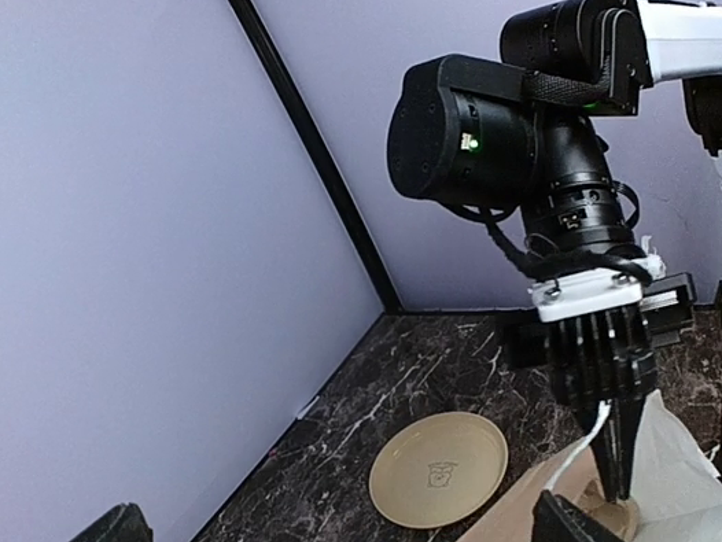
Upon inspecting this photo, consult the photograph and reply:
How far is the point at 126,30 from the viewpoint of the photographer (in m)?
0.669

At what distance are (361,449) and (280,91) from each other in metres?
0.709

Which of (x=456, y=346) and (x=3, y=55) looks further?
(x=456, y=346)

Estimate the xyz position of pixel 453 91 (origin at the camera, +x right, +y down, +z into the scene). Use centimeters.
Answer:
(4.2, -8.1, 20.0)

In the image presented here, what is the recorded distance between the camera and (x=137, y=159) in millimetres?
687

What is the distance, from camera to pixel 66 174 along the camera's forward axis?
1.954ft

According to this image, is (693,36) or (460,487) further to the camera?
(460,487)

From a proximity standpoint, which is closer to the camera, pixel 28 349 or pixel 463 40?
pixel 28 349

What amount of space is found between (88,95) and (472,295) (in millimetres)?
831

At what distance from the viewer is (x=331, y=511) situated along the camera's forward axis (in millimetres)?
630

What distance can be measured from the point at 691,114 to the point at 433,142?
0.339m

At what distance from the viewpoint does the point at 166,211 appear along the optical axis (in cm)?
72.1

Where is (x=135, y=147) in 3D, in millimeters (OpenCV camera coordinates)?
(-362, -203, 684)

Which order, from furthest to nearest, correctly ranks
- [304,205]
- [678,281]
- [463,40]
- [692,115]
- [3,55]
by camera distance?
[304,205] > [463,40] > [3,55] > [692,115] > [678,281]

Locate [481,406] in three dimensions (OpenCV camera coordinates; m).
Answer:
(0.188, 0.209, 0.695)

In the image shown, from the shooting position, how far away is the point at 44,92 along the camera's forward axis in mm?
566

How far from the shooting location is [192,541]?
665mm

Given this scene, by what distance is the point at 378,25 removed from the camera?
76.0 centimetres

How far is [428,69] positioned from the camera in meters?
0.203

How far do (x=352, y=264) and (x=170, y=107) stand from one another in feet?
1.680

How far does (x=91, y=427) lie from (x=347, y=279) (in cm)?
61.3

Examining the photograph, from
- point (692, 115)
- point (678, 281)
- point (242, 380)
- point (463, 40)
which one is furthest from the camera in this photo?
point (242, 380)

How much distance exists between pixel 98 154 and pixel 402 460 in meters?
0.656
